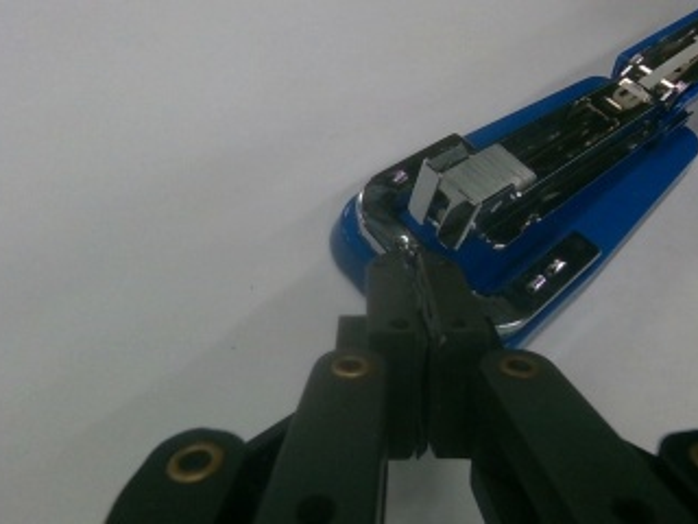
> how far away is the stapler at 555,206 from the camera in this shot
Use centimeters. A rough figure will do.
11 centimeters
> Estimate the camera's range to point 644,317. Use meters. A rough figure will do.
0.13 meters
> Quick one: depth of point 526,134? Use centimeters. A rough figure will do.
12 centimeters
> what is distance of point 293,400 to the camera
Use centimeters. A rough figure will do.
10 centimeters
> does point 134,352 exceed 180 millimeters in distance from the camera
No
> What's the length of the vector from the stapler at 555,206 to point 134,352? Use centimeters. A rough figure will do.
10 centimeters
